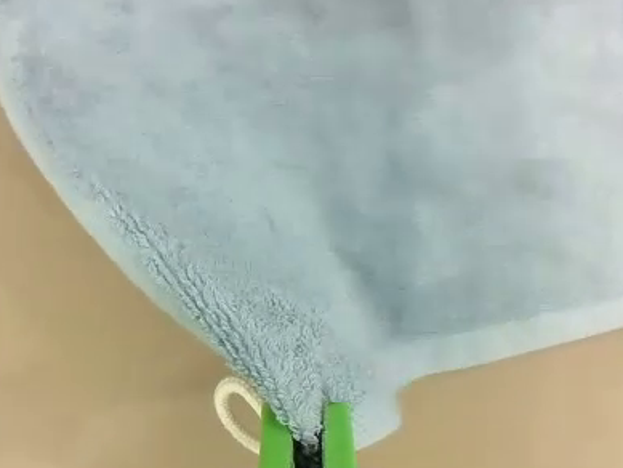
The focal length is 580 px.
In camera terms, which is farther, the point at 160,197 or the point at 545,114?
the point at 545,114

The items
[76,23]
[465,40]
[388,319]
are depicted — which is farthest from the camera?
[388,319]

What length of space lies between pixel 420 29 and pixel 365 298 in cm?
12.0

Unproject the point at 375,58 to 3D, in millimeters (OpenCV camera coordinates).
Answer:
(27, -73, 233)

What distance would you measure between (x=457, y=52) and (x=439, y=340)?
13.2cm

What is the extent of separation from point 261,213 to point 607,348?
8.05 inches

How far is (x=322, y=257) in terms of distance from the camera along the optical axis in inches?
9.76

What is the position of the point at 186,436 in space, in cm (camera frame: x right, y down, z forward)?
(-5.9, 9.5, 25.8)

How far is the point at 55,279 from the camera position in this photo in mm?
231

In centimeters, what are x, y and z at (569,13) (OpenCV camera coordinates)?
(12.1, -10.6, 24.2)

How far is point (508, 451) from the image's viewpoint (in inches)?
11.54

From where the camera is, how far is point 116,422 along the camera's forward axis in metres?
0.25

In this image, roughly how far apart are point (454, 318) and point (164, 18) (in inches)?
7.26

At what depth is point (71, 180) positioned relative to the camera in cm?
22.0

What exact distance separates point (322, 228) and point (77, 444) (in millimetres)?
155

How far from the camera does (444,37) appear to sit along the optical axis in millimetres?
236

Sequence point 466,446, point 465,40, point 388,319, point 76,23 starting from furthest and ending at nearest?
point 466,446 > point 388,319 > point 465,40 > point 76,23

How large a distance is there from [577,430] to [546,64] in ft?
0.67

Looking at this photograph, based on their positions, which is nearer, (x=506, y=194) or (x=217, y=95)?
(x=217, y=95)

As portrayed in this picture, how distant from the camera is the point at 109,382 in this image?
0.24m

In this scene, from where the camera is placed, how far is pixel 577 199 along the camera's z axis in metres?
0.27

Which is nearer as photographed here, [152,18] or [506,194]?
[152,18]

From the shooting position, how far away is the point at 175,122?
0.23 metres
